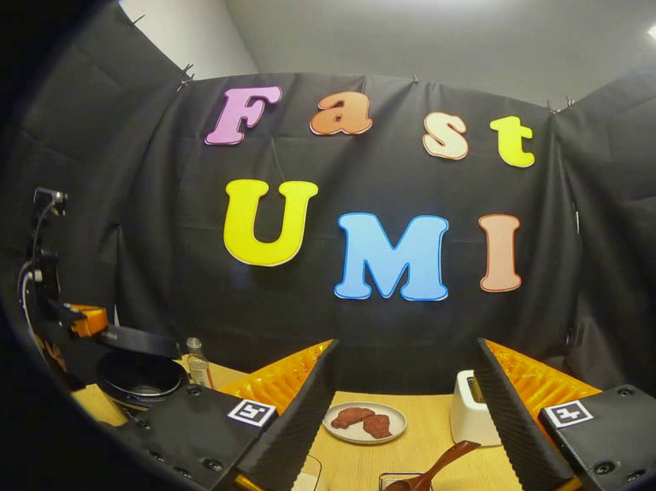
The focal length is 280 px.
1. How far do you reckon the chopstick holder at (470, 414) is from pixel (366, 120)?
108.6 cm
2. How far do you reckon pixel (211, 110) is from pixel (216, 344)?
106.3 cm
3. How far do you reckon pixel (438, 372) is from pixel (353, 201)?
70.6 cm
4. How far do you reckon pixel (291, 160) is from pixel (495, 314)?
93.3 cm
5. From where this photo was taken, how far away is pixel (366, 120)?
95.0 cm
